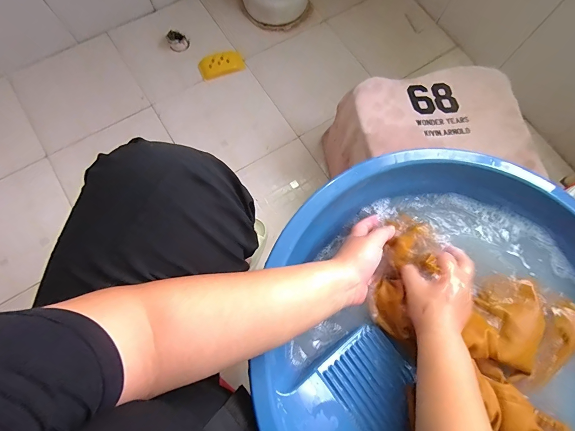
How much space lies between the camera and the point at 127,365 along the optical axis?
23.2 cm

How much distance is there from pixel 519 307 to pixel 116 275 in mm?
488

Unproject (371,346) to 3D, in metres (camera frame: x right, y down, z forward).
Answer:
(0.108, 0.169, 0.407)

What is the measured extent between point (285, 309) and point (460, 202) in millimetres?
323

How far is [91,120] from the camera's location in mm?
1128

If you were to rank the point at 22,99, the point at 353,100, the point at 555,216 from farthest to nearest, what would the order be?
the point at 22,99 → the point at 353,100 → the point at 555,216

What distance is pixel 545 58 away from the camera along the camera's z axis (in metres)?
0.820

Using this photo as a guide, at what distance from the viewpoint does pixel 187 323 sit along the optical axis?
26.2cm

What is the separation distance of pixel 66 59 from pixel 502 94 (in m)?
1.192

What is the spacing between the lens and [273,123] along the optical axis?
89.2cm

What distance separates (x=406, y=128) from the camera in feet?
2.128

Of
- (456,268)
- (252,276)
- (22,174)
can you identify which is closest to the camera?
(252,276)

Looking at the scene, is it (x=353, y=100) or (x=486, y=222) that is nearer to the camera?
(x=486, y=222)

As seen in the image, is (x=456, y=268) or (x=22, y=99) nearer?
(x=456, y=268)

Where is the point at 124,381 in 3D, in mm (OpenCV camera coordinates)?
(-118, 120, 228)

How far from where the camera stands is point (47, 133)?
1.063 metres

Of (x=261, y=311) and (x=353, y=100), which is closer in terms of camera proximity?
(x=261, y=311)

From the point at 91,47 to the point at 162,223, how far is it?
974 mm

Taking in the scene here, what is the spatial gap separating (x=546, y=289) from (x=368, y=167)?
30.2 cm

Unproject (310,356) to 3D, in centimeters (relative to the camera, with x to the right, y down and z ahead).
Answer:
(2.9, 17.6, 39.4)

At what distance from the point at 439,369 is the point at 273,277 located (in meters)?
0.196

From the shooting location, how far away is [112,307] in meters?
0.244

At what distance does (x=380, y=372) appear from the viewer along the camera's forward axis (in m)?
0.395
